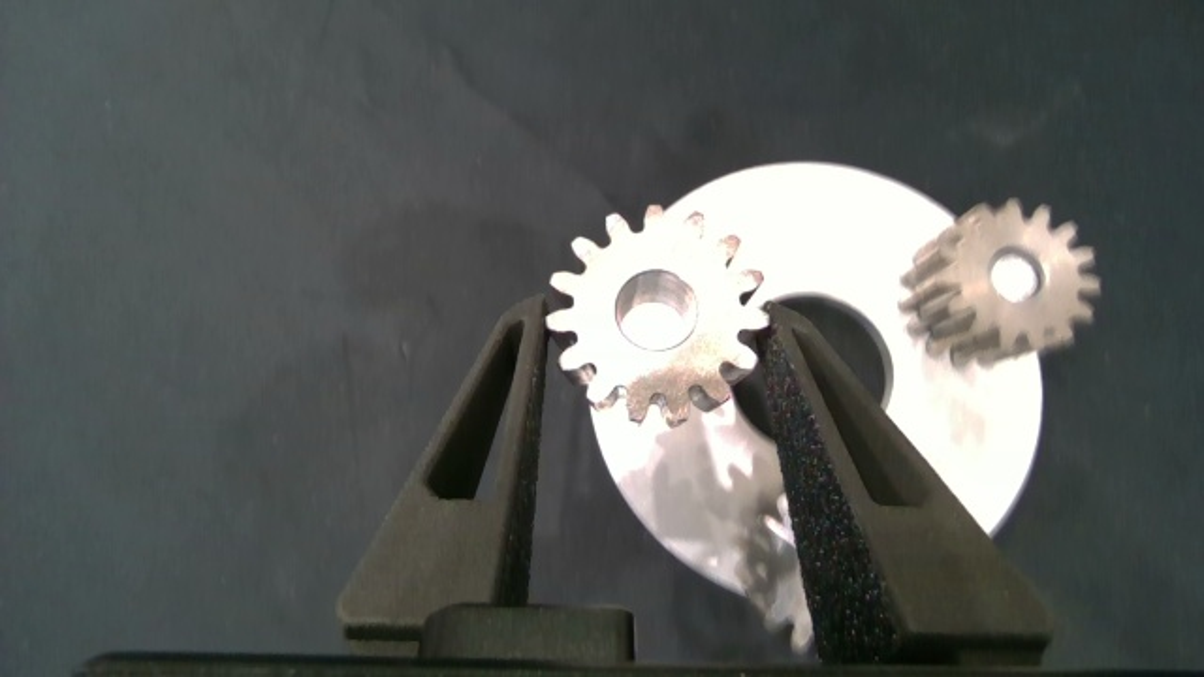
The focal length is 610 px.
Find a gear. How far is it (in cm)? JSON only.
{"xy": [653, 301], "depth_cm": 12.4}
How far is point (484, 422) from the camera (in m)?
0.093
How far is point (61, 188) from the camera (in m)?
0.227
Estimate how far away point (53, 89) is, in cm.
23.5
